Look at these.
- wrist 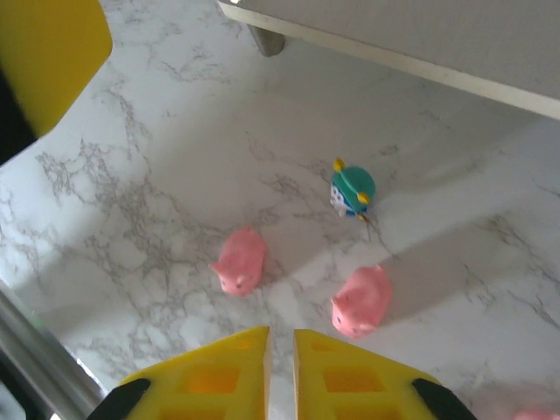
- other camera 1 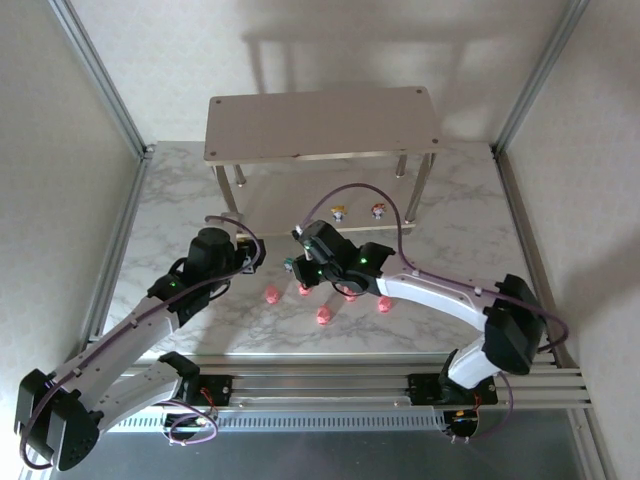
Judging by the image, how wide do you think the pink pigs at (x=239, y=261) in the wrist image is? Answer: 1.3 inches.
